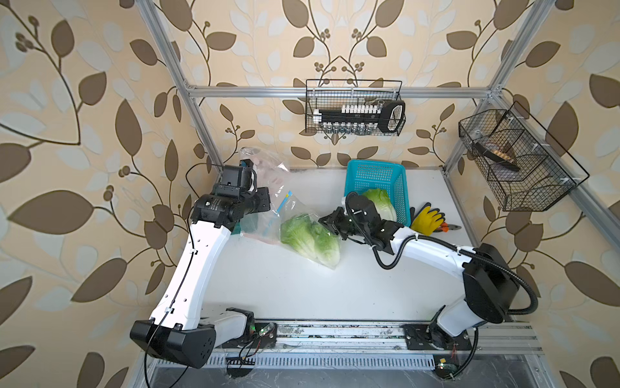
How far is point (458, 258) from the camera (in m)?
0.478
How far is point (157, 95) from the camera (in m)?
0.807
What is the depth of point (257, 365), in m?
0.710
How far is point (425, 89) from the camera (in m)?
0.926
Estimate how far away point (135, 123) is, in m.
0.726
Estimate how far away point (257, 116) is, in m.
1.043
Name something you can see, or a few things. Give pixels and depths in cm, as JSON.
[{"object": "socket set black holder", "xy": [389, 116], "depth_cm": 85.3}, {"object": "dark tool in right basket", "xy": [503, 158], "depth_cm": 75.6}]
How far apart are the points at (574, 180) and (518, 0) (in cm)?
56.7
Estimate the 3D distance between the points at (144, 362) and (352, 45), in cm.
97.1
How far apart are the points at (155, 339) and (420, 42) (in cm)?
105.0
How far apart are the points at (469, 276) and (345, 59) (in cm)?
78.2
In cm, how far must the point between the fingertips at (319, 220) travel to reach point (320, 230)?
3.7
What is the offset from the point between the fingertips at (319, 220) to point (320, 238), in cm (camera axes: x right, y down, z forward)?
0.4, 6.2, -0.1
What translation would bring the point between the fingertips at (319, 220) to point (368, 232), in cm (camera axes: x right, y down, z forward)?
13.3, 1.5, -17.4
